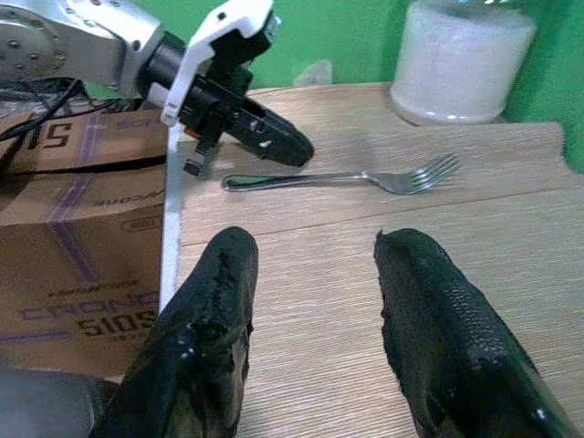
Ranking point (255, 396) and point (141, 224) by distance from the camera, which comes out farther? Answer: Point (141, 224).
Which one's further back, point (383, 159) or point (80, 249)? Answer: Point (80, 249).
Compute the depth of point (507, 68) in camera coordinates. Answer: 31.1 cm.
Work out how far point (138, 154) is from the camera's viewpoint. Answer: 67.3 cm.
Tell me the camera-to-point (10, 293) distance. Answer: 60.5 cm.
